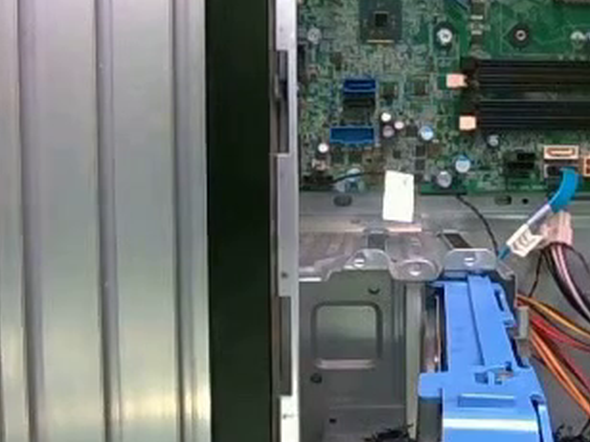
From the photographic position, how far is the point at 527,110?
366 millimetres

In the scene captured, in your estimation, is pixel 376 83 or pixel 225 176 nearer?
pixel 225 176

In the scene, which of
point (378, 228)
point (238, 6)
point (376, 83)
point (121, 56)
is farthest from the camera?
point (121, 56)

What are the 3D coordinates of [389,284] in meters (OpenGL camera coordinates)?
(0.051, -0.033, -0.402)

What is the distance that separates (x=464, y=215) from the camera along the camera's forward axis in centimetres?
38.4

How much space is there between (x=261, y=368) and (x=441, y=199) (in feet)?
0.58

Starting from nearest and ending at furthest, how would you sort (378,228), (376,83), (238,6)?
(238,6)
(378,228)
(376,83)

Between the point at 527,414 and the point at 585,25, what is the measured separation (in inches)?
11.17

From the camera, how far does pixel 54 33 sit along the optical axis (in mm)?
412

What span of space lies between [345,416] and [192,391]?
0.08 meters

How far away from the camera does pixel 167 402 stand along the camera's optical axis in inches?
16.69

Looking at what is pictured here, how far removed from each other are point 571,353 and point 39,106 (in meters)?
0.30

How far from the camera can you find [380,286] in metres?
0.40

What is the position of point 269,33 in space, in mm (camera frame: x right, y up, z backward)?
(-7, 56, -229)

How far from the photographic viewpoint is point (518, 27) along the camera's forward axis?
36.8cm

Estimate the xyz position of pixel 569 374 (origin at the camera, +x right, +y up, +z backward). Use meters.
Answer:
(0.125, -0.070, -0.335)

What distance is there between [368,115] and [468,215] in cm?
7.3

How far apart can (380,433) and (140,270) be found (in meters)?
0.15

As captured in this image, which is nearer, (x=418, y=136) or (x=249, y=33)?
(x=249, y=33)

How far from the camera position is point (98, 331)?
42.4 centimetres

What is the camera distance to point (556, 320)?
0.33 m

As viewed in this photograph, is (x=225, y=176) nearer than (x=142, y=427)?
Yes

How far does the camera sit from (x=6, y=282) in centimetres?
42.7
